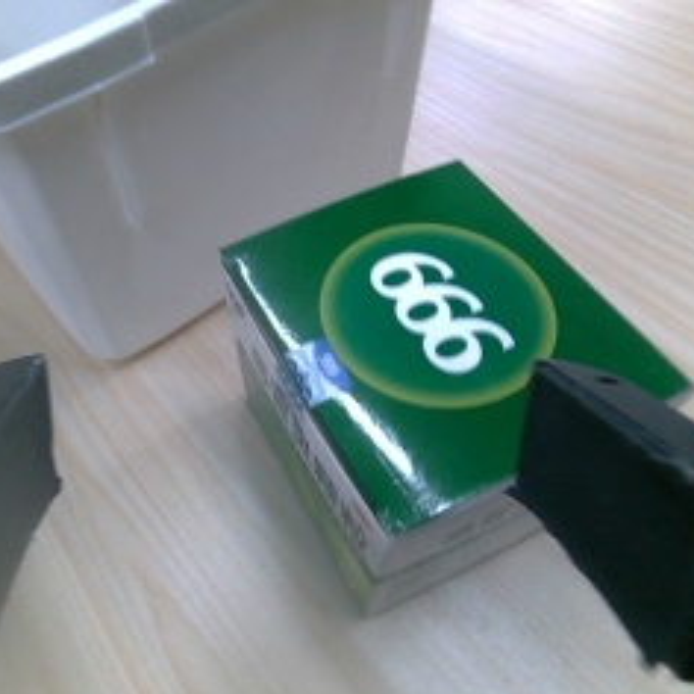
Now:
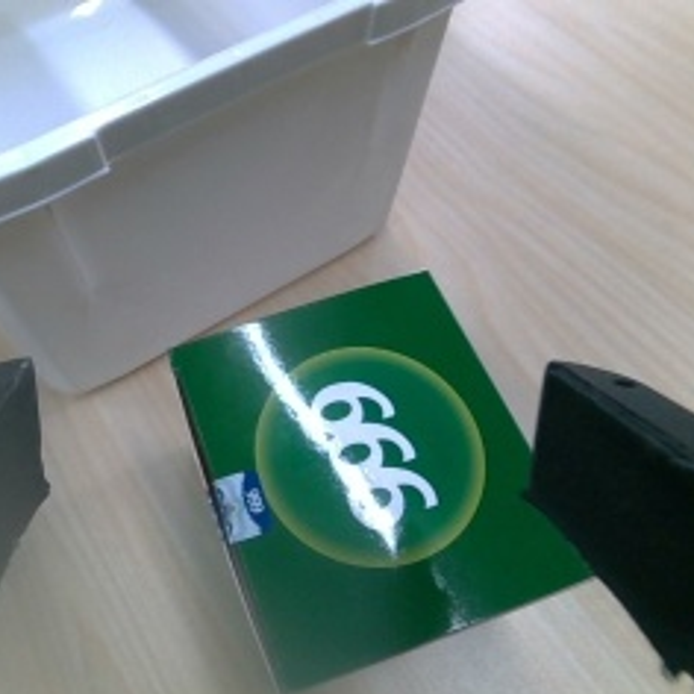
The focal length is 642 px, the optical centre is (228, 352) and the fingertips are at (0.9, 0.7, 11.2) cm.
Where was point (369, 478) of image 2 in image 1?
[441, 330]
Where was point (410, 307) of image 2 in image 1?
[449, 189]
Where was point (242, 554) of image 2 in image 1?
[324, 415]
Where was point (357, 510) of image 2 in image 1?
[434, 358]
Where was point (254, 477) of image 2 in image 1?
[325, 344]
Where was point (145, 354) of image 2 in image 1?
[184, 313]
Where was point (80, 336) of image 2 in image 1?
[122, 280]
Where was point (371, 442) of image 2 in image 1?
[437, 300]
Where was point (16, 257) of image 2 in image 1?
[61, 164]
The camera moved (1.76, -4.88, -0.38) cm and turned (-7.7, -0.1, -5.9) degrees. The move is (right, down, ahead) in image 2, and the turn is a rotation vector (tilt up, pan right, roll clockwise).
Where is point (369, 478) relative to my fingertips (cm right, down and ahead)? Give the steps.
In image 1: (441, 330)
Lens distortion: small
Corrected for the turn = (441, 330) rotated by (7.7, 0.1, 5.9) degrees = (450, 265)
Shift in y = 265 - 478 = -213 px
Pixels from centre = 265 - 352 = -87 px
Depth = (focal length * move down - pixels from centre * move ahead) / shift = (642 * (-4.88) - (-87) * (-0.38)) / (-213) = (-3132.96 - 33.06) / (-213) = -3166.02 / (-213) = 14.9 cm
Right of the camera = (x - centre x) * depth / focal length = (369 - 228) * 14.9 / 642 = 3.3 cm
Down from the camera = (y - centre y) * depth / focal length = (478 - 352) * 14.9 / 642 = 2.9 cm
Offset = (right, down, depth) - fingertips = (3.3, 2.9, 14.9) - (0.9, 0.7, 11.2) = (2.4, 2.2, 3.7) cm
If I closed now, would that point be between the fingertips? no
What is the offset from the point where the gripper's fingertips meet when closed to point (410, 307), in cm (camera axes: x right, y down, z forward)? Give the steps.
In image 1: (449, 189)
Lens distortion: small
Corrected for the turn = (449, 189) rotated by (7.7, 0.1, 5.9) degrees = (480, 119)
Shift in y = 119 - 307 = -188 px
Pixels from centre = 119 - 352 = -233 px
Depth = (focal length * move down - pixels from centre * move ahead) / shift = (642 * (-4.88) - (-233) * (-0.38)) / (-188) = (-3132.96 - 88.54) / (-188) = -3221.5 / (-188) = 17.1 cm
Right of the camera = (x - centre x) * depth / focal length = (410 - 228) * 17.1 / 642 = 4.8 cm
Down from the camera = (y - centre y) * depth / focal length = (307 - 352) * 17.1 / 642 = -1.2 cm
Offset = (right, down, depth) - fingertips = (4.8, -1.2, 17.1) - (0.9, 0.7, 11.2) = (3.9, -1.9, 5.9) cm
If I closed now, would that point be between the fingertips? no
